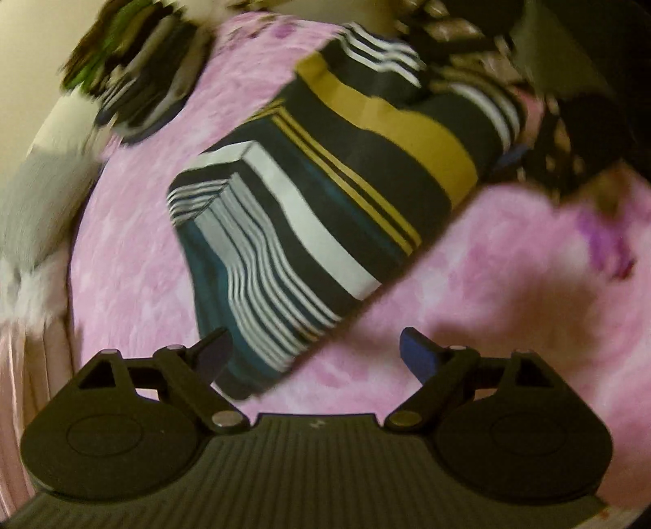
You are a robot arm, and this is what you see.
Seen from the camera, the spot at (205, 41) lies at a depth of 572 mm.
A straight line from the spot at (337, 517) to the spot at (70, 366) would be 653 mm long.
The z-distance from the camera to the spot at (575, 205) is 167 mm.
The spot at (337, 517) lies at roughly 37 mm from the camera.
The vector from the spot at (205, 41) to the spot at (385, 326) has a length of 776 mm.
